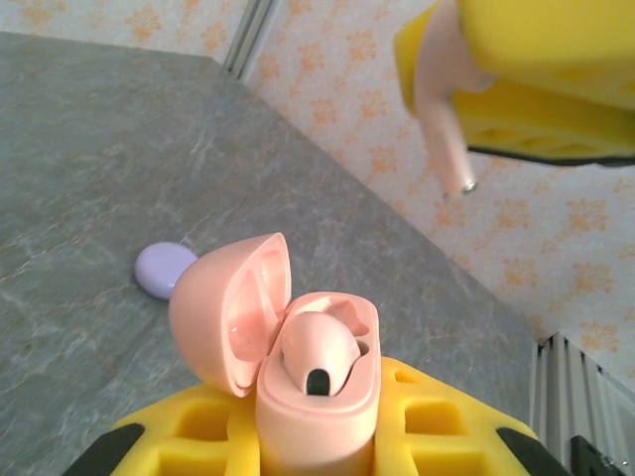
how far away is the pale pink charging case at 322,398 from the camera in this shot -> It's 5.8 cm away.
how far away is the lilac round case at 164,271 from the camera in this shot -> It's 28.3 cm away.
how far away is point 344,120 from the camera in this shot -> It's 68.3 cm away.
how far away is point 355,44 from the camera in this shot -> It's 63.7 cm away.
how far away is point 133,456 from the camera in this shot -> It's 5.4 cm away.
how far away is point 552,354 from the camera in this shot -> It's 56.4 cm away.
